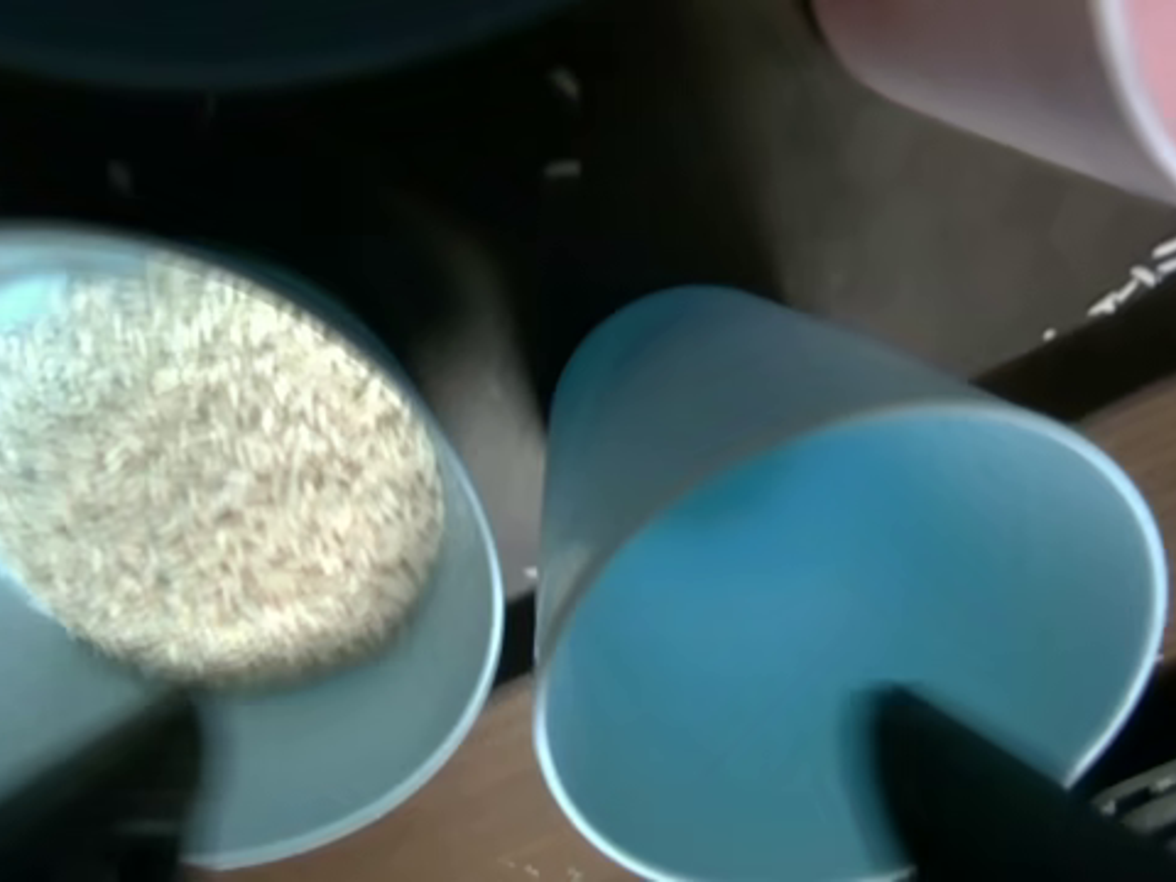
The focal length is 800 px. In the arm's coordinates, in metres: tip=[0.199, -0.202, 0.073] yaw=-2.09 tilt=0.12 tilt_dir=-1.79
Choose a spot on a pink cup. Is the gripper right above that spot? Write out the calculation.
Pink cup: pixel (1142, 89)
Spot straight below the gripper: (512, 570)
Gap right in the picture ≈ 0.052 m
Gap up in the picture ≈ 0.070 m
Picture right, in the arm's axes = (cos(yaw), sin(yaw)) = (cos(-2.09), sin(-2.09)) = (-0.496, -0.868)
Picture up, in the arm's axes = (-sin(yaw), cos(yaw)) = (0.868, -0.496)
Move = gap right × picture right + gap up × picture up = 0.052 × (-0.496, -0.868) + 0.070 × (0.868, -0.496) = (0.035, -0.080) m
Goal = tip + move = (0.199, -0.202) + (0.035, -0.080) = (0.234, -0.282) m
Length of the move = √(0.035² + (-0.080)²) = 0.087 m
Lined up (within 0.02 m)? 0.087 ≥ 0.02, so no
